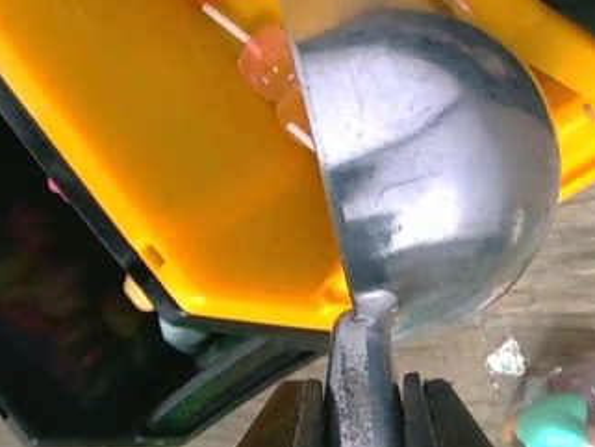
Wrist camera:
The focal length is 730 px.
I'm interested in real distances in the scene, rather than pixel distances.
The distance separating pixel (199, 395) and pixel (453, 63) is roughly 20.3 cm.
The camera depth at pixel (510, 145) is 10.1 cm.
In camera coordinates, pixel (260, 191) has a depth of 22.4 cm.
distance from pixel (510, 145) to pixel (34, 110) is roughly 14.1 cm
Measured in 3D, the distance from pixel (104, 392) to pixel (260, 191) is 11.8 cm.
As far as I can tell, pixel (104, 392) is 29.0 cm from the camera.
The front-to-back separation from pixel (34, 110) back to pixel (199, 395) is 7.7 cm.
